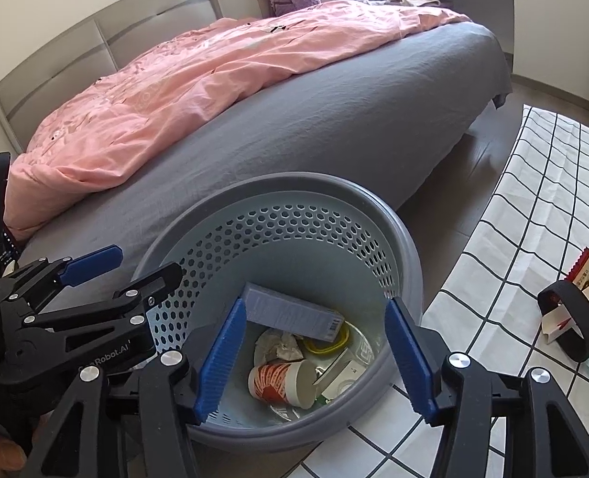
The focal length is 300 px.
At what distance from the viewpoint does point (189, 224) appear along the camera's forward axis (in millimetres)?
311

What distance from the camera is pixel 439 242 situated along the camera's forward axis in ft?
2.50

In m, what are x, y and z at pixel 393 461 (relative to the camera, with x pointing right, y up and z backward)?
(0.056, -0.135, -0.131)

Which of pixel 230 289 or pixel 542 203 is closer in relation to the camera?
pixel 542 203

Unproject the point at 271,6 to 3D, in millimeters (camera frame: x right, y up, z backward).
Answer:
(-178, 1458, -1421)

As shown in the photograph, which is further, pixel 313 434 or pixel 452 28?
pixel 452 28

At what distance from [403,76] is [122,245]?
1.730ft

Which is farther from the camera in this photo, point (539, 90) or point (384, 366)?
point (539, 90)

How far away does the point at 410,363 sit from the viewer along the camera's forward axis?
0.273ft

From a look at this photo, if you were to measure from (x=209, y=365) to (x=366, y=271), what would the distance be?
0.26 meters

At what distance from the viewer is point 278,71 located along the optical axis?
44.5cm

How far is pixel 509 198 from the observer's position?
0.22m

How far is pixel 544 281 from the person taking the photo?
6.71 inches

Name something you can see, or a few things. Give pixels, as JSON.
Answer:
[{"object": "black band", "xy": [572, 326]}, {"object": "checked tablecloth", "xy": [569, 205]}]

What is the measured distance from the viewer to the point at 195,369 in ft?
0.25

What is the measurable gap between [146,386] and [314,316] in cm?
34.9

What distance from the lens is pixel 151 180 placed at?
0.35m

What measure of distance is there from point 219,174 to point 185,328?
18.7 centimetres
